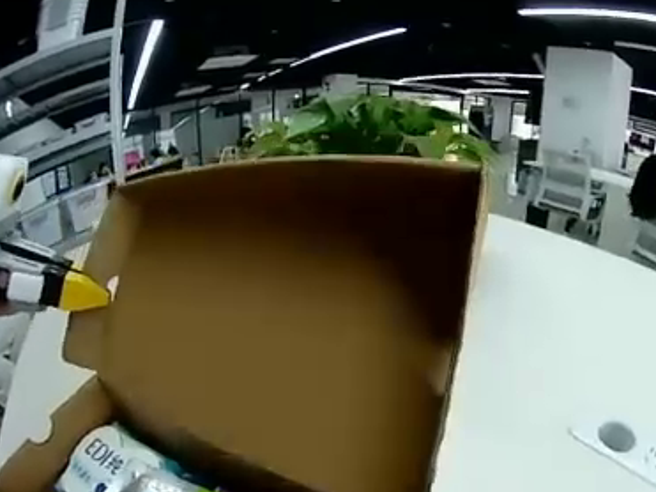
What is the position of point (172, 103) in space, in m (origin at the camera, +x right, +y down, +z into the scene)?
(-2.829, -2.629, 5.927)

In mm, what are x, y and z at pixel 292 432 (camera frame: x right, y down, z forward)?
(-22, 93, 175)

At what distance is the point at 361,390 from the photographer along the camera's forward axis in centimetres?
16.7

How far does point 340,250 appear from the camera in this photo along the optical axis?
0.646 ft

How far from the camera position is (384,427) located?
0.509 ft

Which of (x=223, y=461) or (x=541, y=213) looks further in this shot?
(x=541, y=213)

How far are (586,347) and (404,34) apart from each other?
5.591 meters

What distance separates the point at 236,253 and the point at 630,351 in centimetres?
47.1

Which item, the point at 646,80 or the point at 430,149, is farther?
the point at 646,80

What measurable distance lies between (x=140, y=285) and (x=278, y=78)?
268.22 inches

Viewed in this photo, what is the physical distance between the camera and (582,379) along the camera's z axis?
1.037 ft

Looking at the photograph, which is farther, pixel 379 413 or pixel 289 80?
pixel 289 80

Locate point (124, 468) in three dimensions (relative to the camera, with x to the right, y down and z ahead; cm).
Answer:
(-15.4, 13.6, 20.1)

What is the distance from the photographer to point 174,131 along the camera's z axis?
19.533ft

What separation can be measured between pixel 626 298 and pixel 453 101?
6160 millimetres

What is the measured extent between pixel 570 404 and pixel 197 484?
34.1cm

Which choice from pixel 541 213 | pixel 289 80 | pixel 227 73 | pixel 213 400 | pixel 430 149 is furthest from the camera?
pixel 289 80

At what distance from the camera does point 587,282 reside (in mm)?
553

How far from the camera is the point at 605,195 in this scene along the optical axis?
2368mm

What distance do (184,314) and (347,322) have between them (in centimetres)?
12.2

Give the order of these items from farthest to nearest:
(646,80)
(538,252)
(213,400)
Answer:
(646,80), (538,252), (213,400)

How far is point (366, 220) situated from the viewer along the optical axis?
192 millimetres

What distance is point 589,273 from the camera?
0.590 meters
